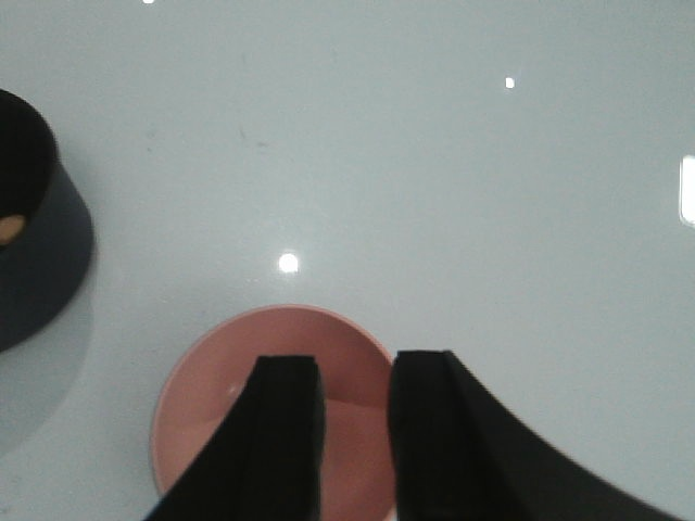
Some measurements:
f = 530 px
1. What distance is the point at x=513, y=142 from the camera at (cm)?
48.3 cm
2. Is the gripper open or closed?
The gripper is open, with a gap between its two fingers.
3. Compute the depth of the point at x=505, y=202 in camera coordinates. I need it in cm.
44.3 cm
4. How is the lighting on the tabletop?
Bright, with small glossy reflections
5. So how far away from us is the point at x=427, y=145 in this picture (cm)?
47.5 cm
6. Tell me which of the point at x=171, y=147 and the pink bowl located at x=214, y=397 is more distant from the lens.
the point at x=171, y=147
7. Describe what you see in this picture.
A pale, glossy surface fills most of the view, with a few bright reflections on it. A round pink container sits near the bottom, partly hidden by two black gripper fingers. At the left edge is part of a dark, round container with something tan just visible inside it.
